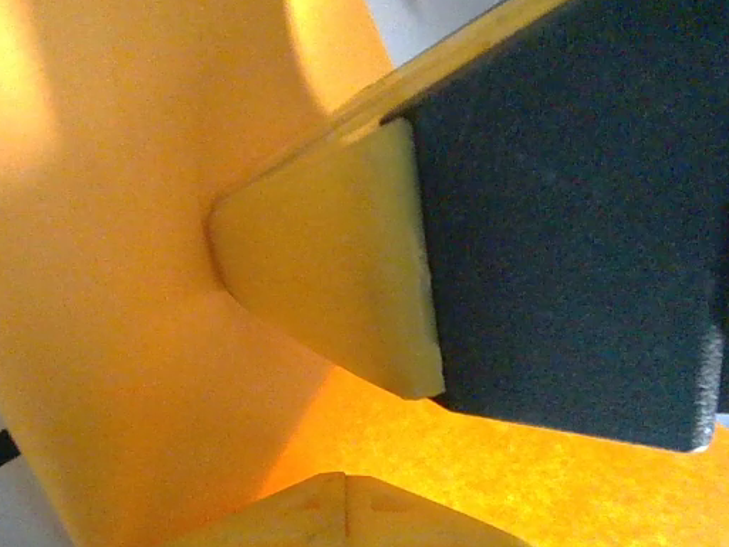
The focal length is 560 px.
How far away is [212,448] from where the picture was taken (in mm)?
86

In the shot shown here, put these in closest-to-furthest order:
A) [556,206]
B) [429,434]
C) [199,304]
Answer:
[556,206]
[199,304]
[429,434]

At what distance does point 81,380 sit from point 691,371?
7.5 cm

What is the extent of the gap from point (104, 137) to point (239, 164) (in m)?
0.021

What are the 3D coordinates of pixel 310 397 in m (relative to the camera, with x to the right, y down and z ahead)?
(-0.010, 0.022, 0.099)

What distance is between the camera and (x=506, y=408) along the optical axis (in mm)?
68

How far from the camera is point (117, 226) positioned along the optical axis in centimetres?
7.8

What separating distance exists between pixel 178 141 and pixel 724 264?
72 millimetres

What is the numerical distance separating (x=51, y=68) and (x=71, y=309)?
3.2 cm

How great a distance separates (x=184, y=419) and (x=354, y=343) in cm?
3.2

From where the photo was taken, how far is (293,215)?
6.8 centimetres

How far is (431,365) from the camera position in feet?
0.218

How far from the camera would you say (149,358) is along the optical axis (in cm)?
8.0

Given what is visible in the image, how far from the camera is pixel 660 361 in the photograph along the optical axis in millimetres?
64

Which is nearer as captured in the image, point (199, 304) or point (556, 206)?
point (556, 206)

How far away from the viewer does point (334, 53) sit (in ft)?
0.351

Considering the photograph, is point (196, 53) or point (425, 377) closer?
point (425, 377)

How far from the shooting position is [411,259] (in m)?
0.061

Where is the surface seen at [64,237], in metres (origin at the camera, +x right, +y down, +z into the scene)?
(-0.040, -0.005, 0.073)

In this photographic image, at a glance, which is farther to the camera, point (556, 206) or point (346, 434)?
point (346, 434)

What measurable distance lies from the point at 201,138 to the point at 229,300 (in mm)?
26

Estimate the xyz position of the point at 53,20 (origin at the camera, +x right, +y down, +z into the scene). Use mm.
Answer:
(-41, -34, 73)

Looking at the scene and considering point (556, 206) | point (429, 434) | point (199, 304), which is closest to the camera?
point (556, 206)
